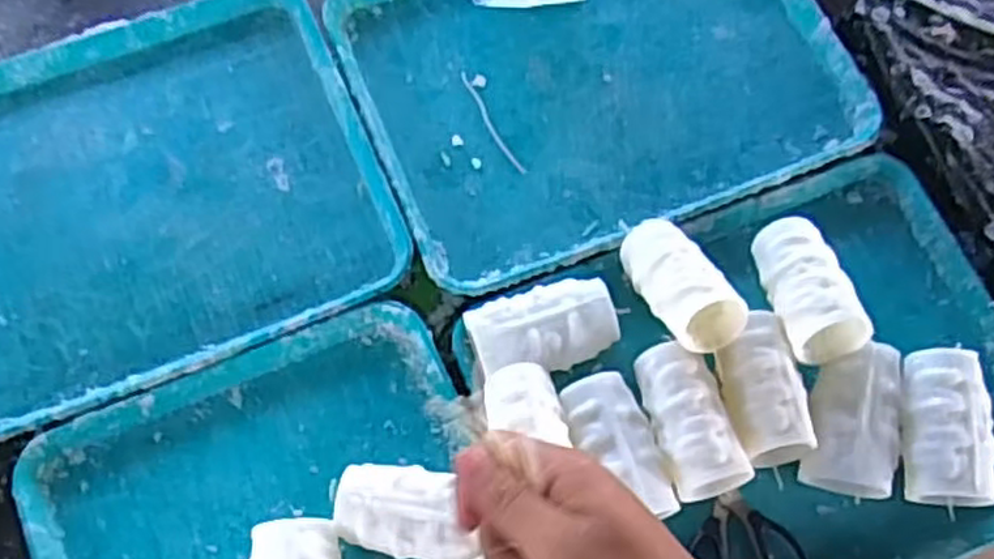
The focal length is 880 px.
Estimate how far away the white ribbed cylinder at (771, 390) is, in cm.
69.9
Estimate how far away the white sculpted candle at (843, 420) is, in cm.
70.3
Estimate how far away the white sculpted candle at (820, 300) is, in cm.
71.7
